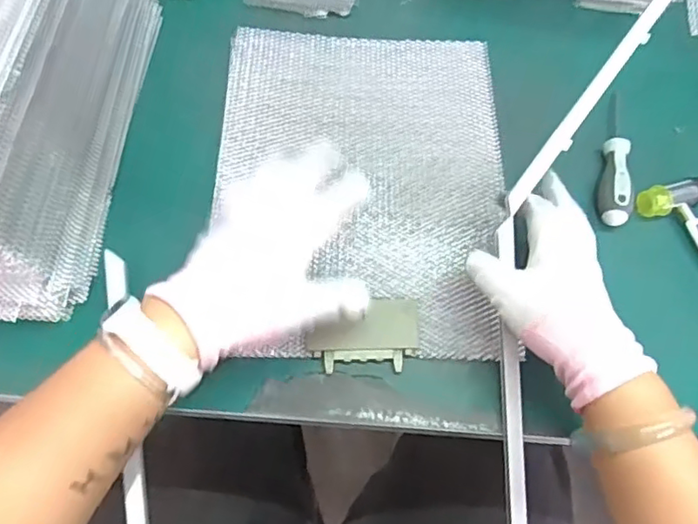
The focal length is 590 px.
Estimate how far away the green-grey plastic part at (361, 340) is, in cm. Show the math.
Opposite edges: (305, 337), (418, 335)
Physical span ≈ 8.6 cm
Span in pixels = √((418 - 305)² + (337 - 335)²) = 113 px
Depth = focal length × physical span / span in pixels = 590 × 8.6 / 113 = 44.9 cm
